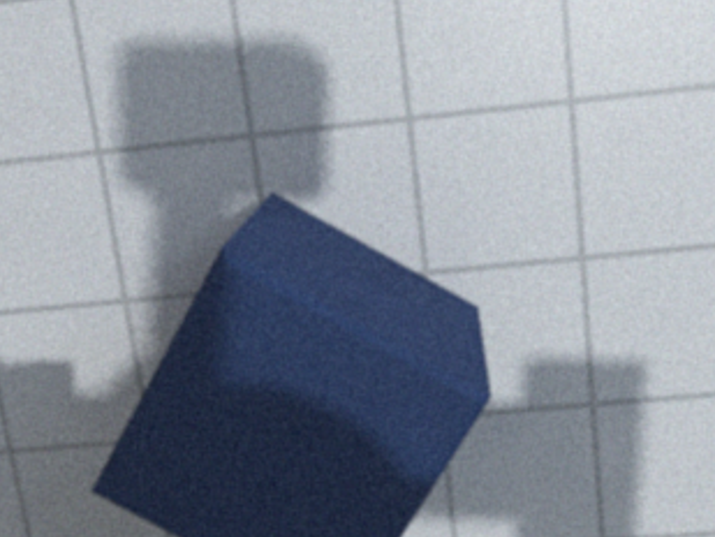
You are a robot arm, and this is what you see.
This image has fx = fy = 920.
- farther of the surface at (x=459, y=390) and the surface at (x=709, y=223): The surface at (x=709, y=223)
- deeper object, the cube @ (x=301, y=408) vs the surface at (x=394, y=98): The surface at (x=394, y=98)
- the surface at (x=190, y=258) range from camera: 187 millimeters
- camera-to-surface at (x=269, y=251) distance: 148 millimeters
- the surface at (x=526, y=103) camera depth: 173 millimeters
